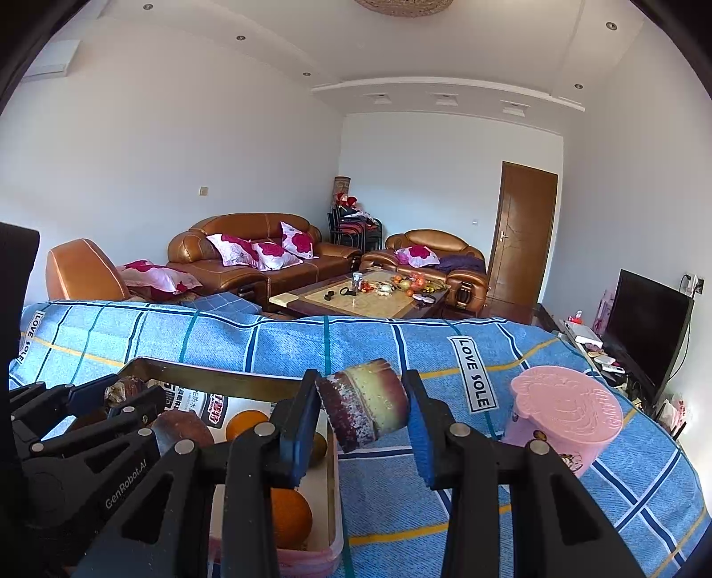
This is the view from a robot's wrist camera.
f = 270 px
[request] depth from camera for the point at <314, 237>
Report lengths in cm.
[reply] About 348.7 cm.
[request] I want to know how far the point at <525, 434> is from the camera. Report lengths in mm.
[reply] About 150 mm.
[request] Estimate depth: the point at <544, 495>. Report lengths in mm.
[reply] About 44 mm.
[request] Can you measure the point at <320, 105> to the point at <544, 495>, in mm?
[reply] About 4587 mm.
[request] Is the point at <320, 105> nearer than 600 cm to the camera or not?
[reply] Yes.
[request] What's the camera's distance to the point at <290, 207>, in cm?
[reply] About 346.7 cm.
